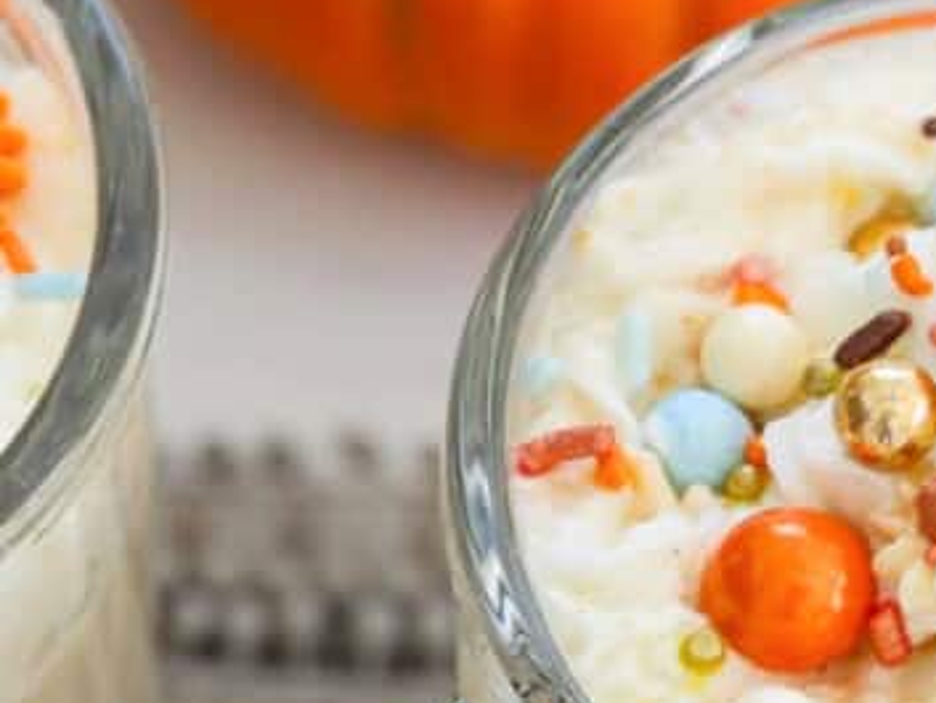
1. the orange candy ball at (788, 590) how wide
Give it in cm. Digits only.
1.1
2. What's the camera's distance to the orange candy ball at (788, 590), in cm? Digits only.
39.0
